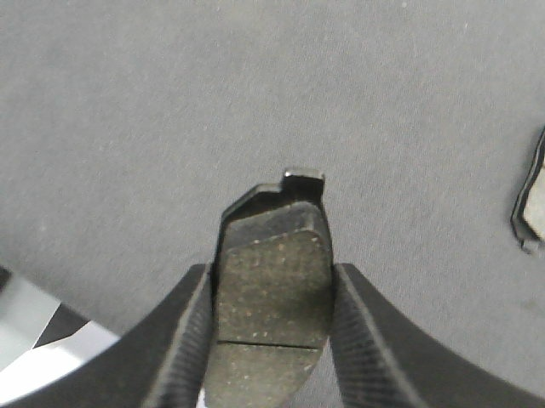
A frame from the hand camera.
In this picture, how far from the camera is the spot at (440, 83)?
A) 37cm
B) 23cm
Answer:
A
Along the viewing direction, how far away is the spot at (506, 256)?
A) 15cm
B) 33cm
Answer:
B
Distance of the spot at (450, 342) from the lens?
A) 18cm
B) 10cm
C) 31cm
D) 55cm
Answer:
C
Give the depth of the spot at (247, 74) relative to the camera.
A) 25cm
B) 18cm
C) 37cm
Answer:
C
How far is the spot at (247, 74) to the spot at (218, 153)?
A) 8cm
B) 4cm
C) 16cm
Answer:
A
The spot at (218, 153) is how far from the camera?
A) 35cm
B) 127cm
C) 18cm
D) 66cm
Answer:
A
